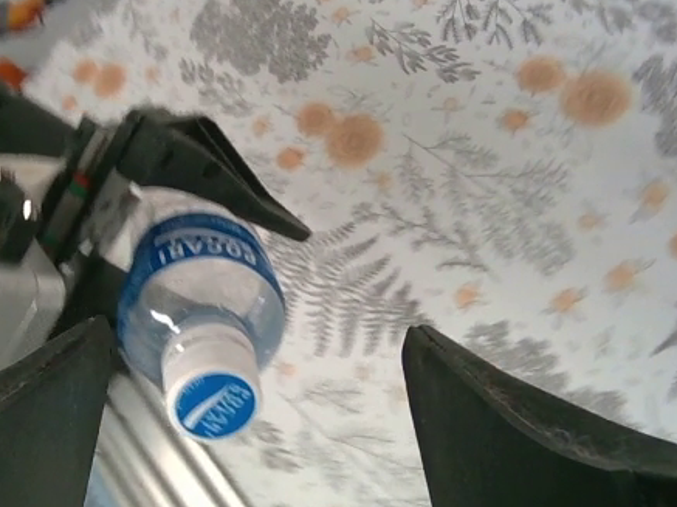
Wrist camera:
Question: If this photo were printed and then turned round through a half circle, which side would the white bottle cap at (209, 371) be on, right or left?
Answer: Right

Question: Which way should the camera pan to push the white bottle cap at (209, 371) out of the frame as quickly as possible: left or right?
Answer: Right

